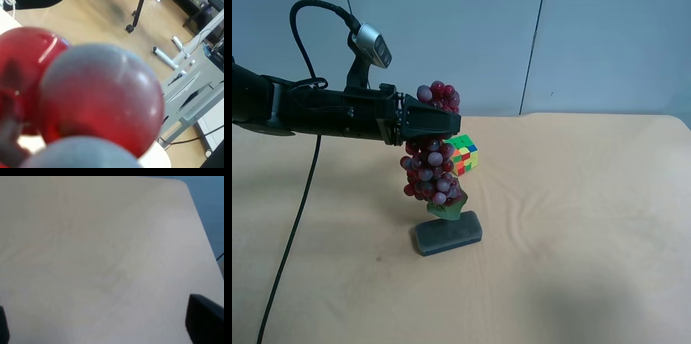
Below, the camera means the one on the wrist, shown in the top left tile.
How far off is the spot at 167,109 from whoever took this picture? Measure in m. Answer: 1.106m
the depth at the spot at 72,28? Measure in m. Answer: 2.893m
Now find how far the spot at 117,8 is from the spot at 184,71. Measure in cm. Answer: 273.8cm
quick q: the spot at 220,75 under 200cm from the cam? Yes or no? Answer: Yes
